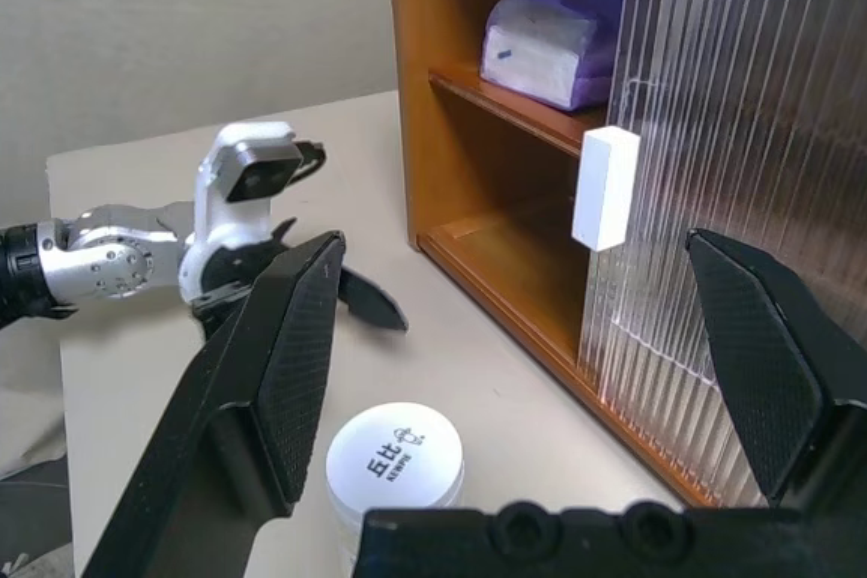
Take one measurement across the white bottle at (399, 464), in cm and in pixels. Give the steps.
Real size ≈ 5.1 cm
Edges: (333, 507), (454, 429)
Size in pixels = sqrt((454 - 333)^2 + (507 - 429)^2) = 144 px
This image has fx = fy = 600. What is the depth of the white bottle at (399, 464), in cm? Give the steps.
Distance = focal length * real size / size in pixels = 600 * 5.1 / 144 = 21.2 cm
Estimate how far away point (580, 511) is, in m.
0.062
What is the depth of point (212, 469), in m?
0.066
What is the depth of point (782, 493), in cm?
7.5
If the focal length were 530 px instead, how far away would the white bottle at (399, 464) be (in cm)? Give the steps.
Distance = focal length * real size / size in pixels = 530 * 5.1 / 144 = 18.8 cm
